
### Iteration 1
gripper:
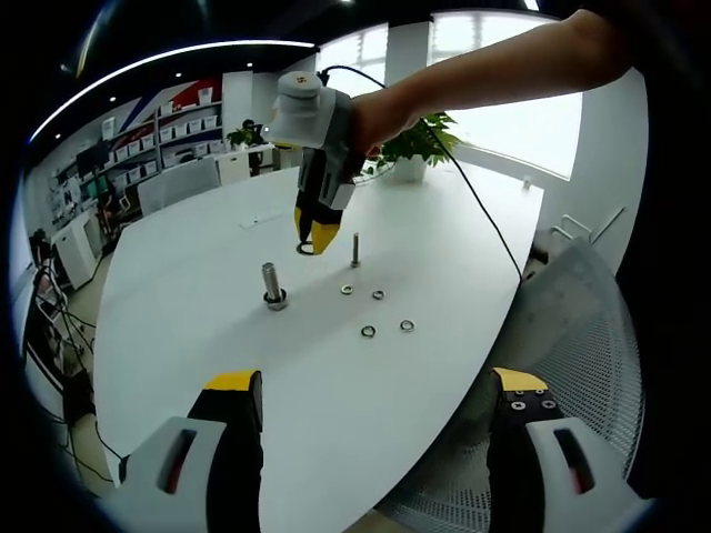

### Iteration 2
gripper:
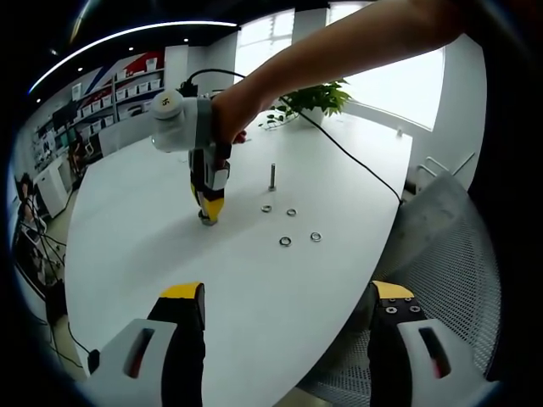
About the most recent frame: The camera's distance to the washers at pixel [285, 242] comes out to twenty-eight centimetres.
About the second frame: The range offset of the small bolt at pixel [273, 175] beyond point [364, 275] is fourteen centimetres.
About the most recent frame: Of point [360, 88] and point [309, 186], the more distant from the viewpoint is point [360, 88].
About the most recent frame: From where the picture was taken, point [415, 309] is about six centimetres away.
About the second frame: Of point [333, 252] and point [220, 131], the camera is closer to point [220, 131].
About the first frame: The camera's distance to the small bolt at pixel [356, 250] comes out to thirty-nine centimetres.
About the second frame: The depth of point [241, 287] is twenty-one centimetres.
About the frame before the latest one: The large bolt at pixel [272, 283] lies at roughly twenty-nine centimetres from the camera.
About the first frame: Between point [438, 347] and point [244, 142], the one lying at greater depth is point [244, 142].
